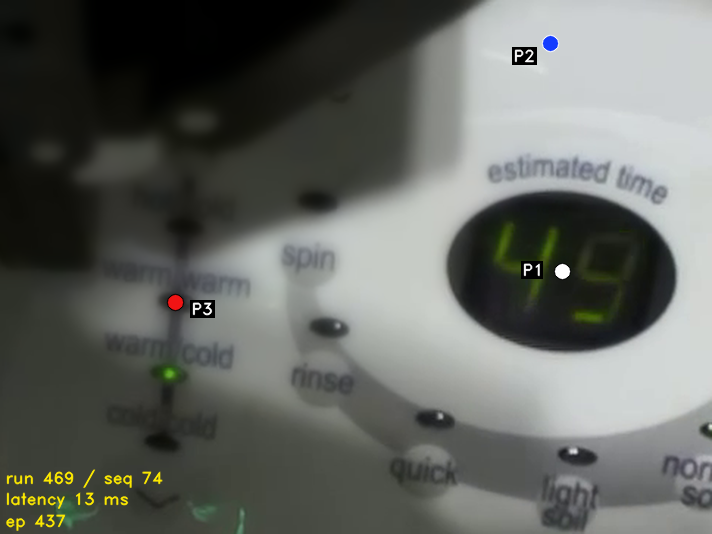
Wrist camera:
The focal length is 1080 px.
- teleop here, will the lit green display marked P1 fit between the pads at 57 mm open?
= Yes
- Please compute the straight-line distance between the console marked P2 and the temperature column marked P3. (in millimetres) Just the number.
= 69
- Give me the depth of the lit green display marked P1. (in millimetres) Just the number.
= 166
